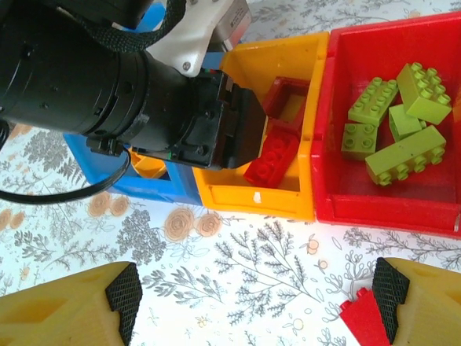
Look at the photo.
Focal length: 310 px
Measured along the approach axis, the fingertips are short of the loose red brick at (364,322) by 8 centimetres.
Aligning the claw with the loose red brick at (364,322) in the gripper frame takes 8 centimetres right and 13 centimetres down.
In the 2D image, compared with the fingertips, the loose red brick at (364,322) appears lower.
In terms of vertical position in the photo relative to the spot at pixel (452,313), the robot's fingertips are further up.
